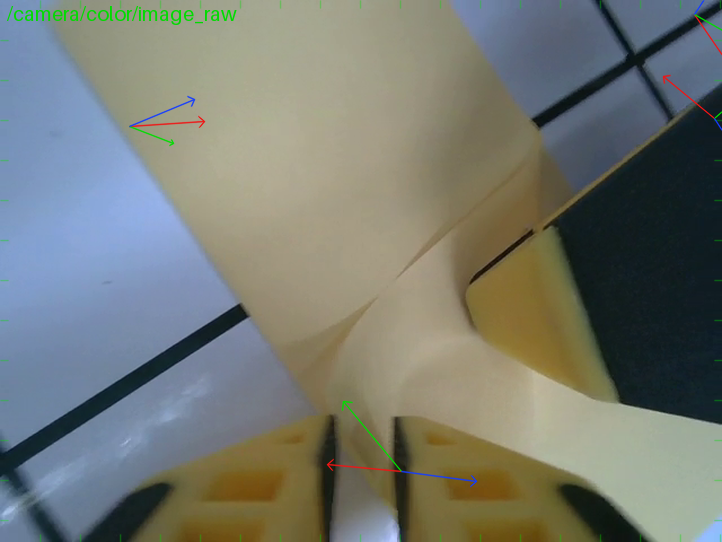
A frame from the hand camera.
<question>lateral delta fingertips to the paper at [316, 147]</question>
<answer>1.3cm to the left</answer>
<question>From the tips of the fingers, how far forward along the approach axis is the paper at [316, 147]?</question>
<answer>4.8cm</answer>
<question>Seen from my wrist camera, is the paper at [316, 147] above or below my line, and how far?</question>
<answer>5.0cm up</answer>
